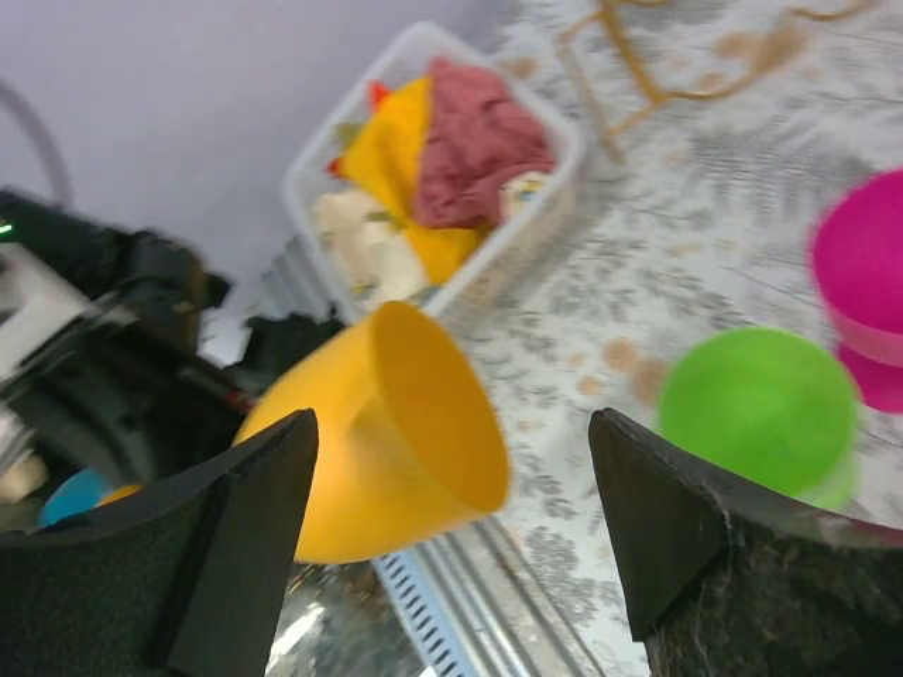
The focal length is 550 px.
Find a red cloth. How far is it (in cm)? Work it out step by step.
Pixel: (484, 140)
Opposite edges: (479, 223), (496, 74)
Span in pixels = sqrt((496 - 479)^2 + (223 - 74)^2) = 150 px
Physical span: about 14.0 cm
Distance = focal length * physical span / span in pixels = 550 * 14.0 / 150 = 51.3 cm
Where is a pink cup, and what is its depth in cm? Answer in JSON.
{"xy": [857, 246], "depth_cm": 28.2}
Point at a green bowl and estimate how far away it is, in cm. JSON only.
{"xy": [756, 401], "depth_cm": 31.9}
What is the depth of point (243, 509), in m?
0.096
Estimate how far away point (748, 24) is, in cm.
50.3
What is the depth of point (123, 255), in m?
0.332
